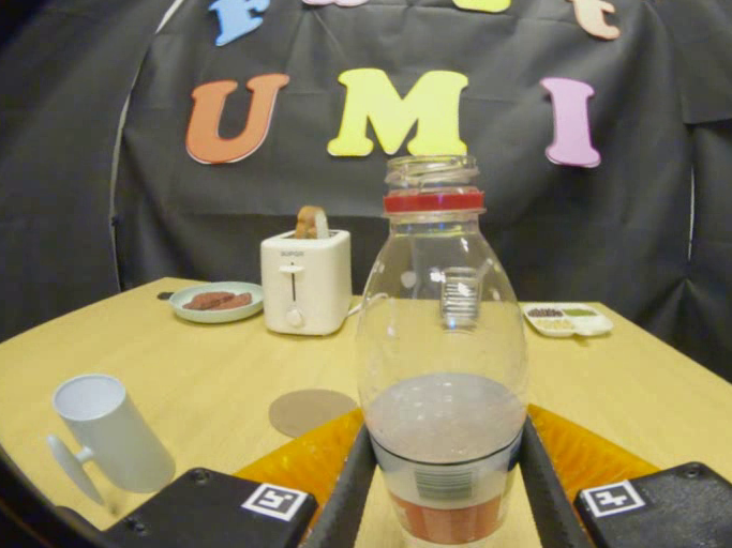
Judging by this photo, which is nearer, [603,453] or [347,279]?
[603,453]

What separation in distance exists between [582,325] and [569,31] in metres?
0.989

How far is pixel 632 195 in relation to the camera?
27.95 inches

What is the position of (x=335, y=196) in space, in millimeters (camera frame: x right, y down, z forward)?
(-79, -216, 844)

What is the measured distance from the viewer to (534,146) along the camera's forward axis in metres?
0.743

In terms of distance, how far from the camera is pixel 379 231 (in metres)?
0.824

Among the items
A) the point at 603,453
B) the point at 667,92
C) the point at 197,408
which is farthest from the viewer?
the point at 667,92

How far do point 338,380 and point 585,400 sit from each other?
294mm

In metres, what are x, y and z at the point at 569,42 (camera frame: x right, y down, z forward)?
(0.539, -0.796, 0.678)

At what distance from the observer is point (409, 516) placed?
11.2 cm

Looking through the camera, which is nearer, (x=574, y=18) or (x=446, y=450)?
(x=446, y=450)

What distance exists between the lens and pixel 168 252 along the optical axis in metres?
0.994

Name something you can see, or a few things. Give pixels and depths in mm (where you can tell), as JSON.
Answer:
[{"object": "clear plastic bottle", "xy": [443, 344]}, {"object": "round brown coaster", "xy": [312, 412], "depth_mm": 335}, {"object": "wooden table", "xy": [671, 406], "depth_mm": 264}, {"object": "white toaster", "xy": [305, 282], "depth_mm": 538}, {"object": "white cup", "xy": [108, 435]}, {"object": "pale plate", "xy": [218, 300], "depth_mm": 683}]

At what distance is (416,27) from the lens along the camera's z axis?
0.770m

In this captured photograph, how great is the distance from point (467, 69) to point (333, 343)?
0.841m

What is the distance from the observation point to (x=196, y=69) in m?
0.913

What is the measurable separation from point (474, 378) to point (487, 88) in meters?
0.927

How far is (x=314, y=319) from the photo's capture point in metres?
0.537
